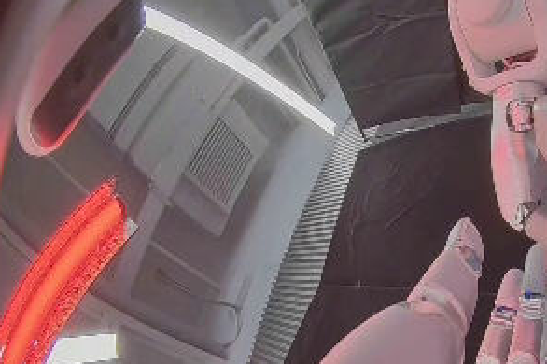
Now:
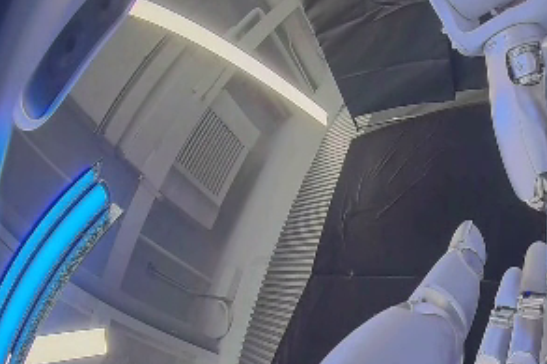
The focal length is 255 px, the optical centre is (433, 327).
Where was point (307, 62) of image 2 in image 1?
[314, 72]
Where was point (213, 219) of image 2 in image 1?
[222, 226]
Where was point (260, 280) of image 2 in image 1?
[269, 288]
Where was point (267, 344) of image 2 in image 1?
[276, 351]
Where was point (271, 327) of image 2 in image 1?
[280, 335]
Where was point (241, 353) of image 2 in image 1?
[250, 360]
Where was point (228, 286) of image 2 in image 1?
[237, 293]
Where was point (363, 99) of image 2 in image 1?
[370, 112]
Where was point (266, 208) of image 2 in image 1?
[274, 216]
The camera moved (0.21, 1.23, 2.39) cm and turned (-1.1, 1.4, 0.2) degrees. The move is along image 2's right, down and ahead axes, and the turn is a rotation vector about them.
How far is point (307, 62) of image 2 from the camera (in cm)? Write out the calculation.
In image 1: (314, 72)
Lens distortion: too large to triangulate
Depth ≈ 167.6 cm
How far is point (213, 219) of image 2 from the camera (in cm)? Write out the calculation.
In image 1: (222, 226)
Lens distortion: too large to triangulate
Depth ≈ 160.1 cm
